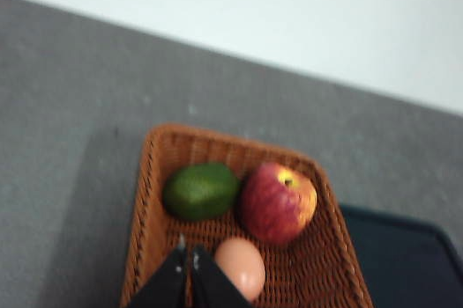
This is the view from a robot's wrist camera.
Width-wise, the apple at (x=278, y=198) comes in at 6.7 cm.
